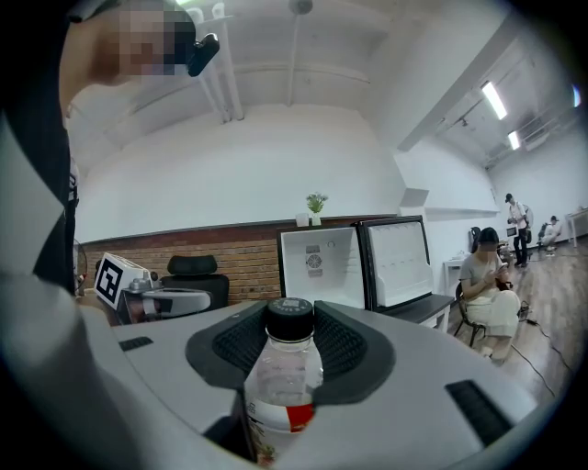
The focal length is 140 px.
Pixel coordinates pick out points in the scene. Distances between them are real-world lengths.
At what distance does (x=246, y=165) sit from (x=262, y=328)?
4.753 feet

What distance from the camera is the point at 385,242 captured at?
24.12 inches

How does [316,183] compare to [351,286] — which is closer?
[351,286]

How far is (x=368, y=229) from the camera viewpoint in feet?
2.054

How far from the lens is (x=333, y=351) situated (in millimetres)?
66

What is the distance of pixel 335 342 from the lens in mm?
67

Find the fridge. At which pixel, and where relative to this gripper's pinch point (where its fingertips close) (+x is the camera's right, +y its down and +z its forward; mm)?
(322, 265), offset (191, 150, 737)

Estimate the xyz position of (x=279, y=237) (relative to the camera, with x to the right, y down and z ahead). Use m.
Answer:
(-0.065, 0.018, 0.648)

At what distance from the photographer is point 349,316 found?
7.4cm

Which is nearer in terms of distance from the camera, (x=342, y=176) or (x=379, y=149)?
(x=342, y=176)

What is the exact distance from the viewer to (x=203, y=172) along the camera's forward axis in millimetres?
1210

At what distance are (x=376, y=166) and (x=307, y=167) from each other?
0.833 m

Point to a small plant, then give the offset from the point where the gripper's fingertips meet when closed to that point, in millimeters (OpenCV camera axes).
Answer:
(317, 204), offset (165, -247, 793)

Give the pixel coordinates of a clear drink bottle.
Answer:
(282, 367)

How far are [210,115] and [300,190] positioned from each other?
1.735 m

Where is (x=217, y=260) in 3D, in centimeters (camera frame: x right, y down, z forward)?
(-72.4, 25.5, 120.5)

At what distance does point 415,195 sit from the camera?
46.49 inches

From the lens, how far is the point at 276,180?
1243 millimetres

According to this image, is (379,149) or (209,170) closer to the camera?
(209,170)

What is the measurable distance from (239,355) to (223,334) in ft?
0.072
